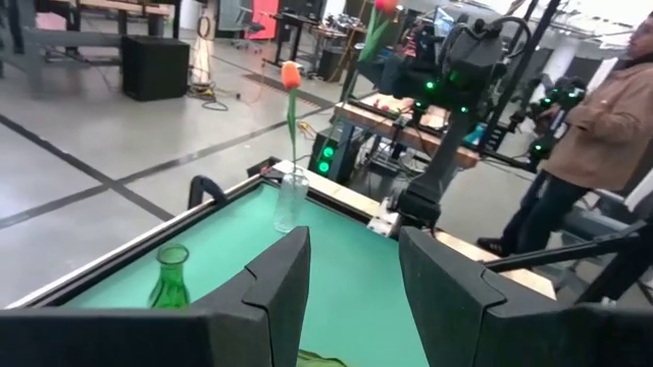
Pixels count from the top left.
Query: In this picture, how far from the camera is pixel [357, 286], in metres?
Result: I'd estimate 0.597 m.
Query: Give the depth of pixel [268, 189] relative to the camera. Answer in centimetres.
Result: Looks like 81.3 cm.
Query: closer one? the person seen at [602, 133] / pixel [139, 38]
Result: The person seen at [602, 133], I think.
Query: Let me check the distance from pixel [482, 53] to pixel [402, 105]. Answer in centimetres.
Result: Around 168.4 cm, point to point.
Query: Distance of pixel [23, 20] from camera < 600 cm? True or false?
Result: True
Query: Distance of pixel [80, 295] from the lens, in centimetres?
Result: 44.7 cm, roughly.
